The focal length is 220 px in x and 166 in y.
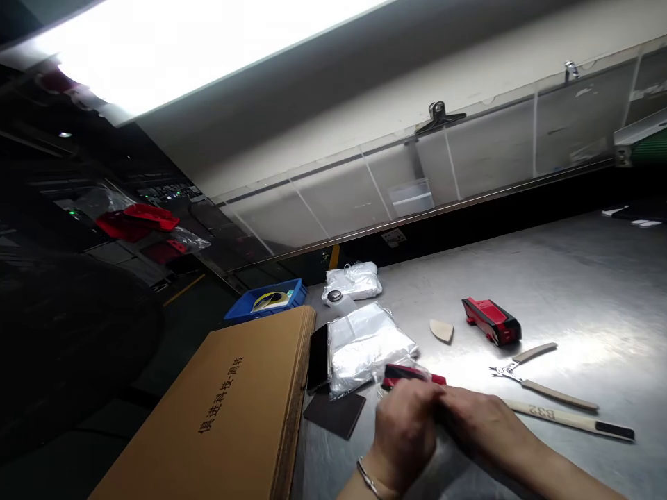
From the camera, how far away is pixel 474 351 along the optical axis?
0.390 m

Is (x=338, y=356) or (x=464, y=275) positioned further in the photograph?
(x=464, y=275)

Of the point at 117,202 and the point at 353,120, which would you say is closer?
the point at 353,120

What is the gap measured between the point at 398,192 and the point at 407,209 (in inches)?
3.09

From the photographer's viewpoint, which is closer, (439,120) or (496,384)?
(496,384)

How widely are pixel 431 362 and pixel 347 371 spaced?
0.166m

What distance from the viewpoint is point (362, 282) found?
0.658 meters

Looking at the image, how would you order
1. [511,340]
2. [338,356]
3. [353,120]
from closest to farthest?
[511,340]
[338,356]
[353,120]

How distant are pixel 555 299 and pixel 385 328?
37.3 centimetres

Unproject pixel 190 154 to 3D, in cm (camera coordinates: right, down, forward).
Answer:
(-39.2, -35.0, 65.5)

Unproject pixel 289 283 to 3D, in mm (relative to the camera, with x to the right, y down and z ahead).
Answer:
(-163, 169, 837)

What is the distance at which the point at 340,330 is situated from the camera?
0.536 m

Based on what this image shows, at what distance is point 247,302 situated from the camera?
838 millimetres

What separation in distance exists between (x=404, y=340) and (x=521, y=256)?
46.9 centimetres

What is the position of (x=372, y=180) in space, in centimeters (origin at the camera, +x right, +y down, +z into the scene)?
(11.2, -26.3, 61.8)

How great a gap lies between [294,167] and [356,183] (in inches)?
7.00

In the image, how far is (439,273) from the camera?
0.638 meters

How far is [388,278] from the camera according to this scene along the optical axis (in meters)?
0.704

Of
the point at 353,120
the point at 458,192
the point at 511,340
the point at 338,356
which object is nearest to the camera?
the point at 511,340

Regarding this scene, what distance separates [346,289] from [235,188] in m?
0.508

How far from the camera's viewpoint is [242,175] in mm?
649

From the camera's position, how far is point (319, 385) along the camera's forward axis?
42.6 cm

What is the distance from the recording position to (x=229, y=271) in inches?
33.46
